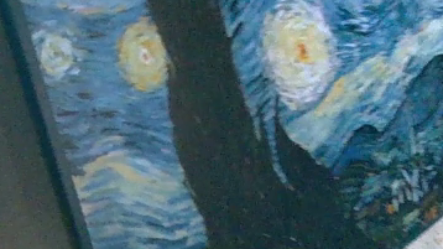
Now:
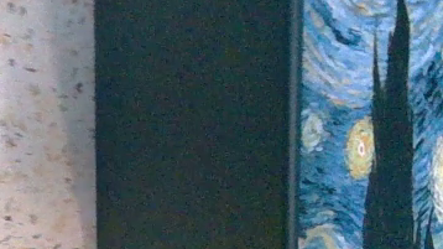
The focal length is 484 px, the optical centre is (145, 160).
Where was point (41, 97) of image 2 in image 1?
out of view
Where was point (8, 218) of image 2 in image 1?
out of view
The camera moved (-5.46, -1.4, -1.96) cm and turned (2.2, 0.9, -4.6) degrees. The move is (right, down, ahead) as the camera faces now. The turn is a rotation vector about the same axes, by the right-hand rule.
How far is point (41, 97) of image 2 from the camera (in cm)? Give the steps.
In image 1: out of view, so can't triangulate
Depth by eye: about 13.4 cm
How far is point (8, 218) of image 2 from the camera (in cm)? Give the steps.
In image 1: out of view, so can't triangulate
Depth by eye: about 13.1 cm
